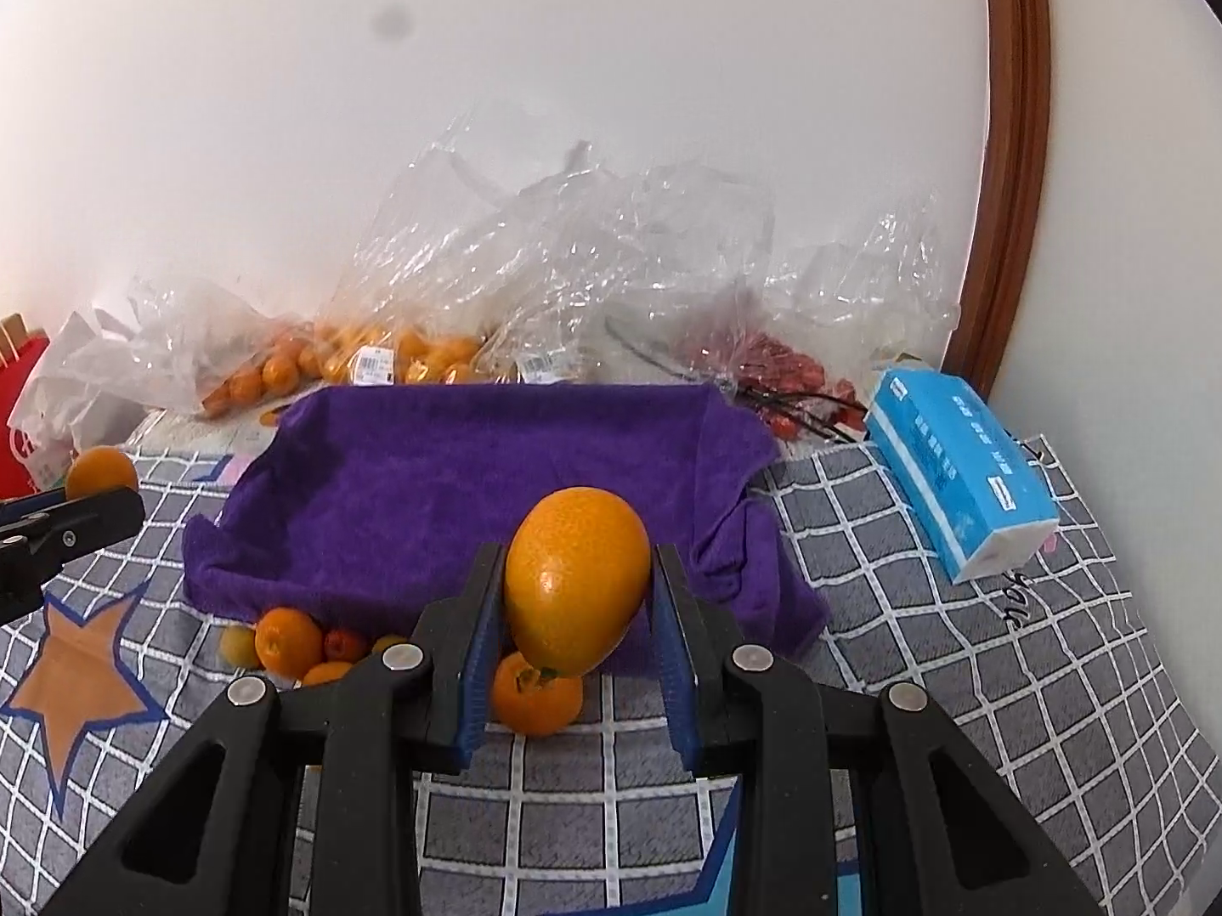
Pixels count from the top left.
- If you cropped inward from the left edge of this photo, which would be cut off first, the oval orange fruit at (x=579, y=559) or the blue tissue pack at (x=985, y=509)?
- The oval orange fruit
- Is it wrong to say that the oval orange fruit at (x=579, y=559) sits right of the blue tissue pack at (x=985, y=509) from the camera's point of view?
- Yes
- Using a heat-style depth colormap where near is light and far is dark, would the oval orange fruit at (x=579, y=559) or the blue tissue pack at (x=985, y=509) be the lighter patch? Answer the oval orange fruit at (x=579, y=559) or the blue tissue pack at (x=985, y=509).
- The oval orange fruit
